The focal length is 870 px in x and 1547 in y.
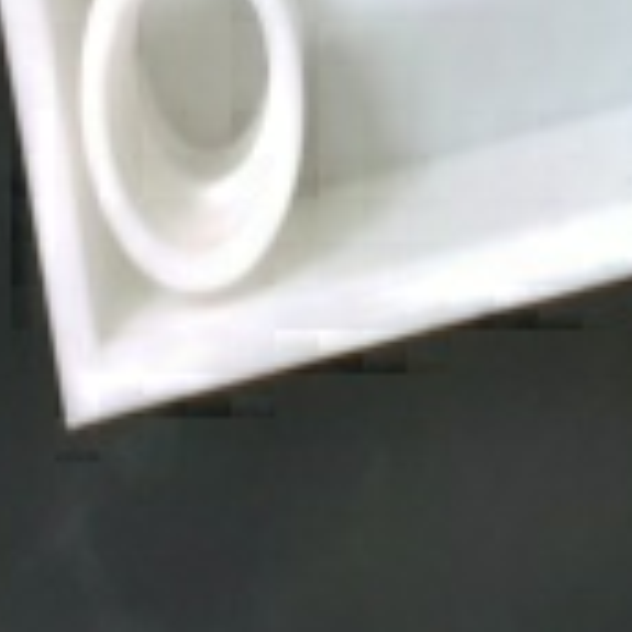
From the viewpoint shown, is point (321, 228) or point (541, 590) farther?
point (541, 590)

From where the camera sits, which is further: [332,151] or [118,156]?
[332,151]

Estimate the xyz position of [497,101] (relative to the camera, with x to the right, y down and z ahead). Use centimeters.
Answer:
(3.2, -2.2, 15.5)

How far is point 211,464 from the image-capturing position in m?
0.170

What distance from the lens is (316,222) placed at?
14.8cm

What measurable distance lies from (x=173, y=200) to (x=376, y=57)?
40 mm

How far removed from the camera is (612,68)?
0.505 feet

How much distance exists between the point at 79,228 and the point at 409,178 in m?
0.058

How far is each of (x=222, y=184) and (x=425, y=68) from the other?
3.9 cm

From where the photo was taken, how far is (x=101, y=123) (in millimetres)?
124

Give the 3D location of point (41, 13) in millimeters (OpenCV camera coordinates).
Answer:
(-39, -24, 122)

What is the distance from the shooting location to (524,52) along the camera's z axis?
15.3 centimetres

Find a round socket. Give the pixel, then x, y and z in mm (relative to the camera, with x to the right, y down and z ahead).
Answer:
(200, 79), at (-20, -23, 151)

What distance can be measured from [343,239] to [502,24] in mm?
37

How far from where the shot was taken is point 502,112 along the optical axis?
0.511 feet

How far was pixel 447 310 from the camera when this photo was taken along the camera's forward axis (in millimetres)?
132

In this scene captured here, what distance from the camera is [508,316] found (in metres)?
0.165

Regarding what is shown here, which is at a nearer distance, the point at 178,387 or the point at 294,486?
the point at 178,387
